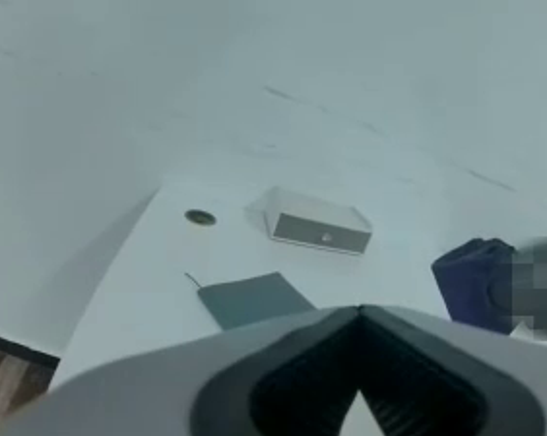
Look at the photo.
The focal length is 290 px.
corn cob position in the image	no corn cob in this image
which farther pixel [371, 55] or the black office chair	not visible
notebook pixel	[255, 297]
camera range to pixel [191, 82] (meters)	0.68
